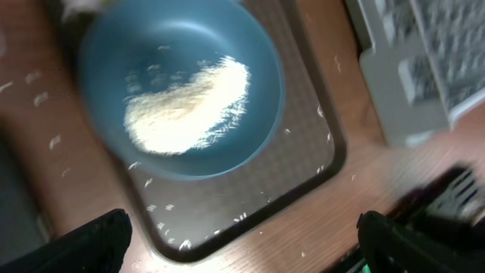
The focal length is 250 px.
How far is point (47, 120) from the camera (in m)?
0.241
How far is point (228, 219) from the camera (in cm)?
30.0
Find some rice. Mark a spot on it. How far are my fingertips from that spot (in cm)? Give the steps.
Where the fingertips would meet: at (241, 224), depth ≈ 9.5 cm
Rice: at (186, 106), depth ≈ 28.9 cm
Forward = object depth - fingertip depth = 28.9 - 9.5 = 19.4 cm
Right of the fingertips ≈ -6.7 cm
Down from the fingertips ≈ -7.0 cm
Distance = √(forward² + right² + down²) = √(19.4² + (-6.7)² + (-7.0)²) = 21.7 cm
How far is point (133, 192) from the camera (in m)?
0.264
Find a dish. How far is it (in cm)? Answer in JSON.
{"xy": [250, 68], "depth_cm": 30.8}
